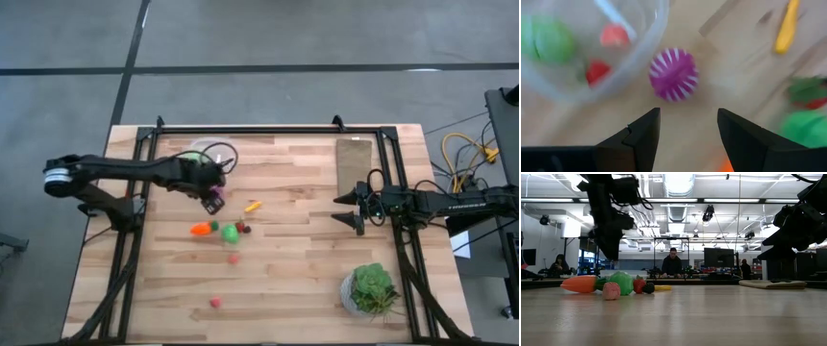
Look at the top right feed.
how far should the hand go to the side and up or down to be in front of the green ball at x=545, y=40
Left by 0.144 meters, up by 0.047 meters
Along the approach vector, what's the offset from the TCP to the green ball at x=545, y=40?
0.067 meters
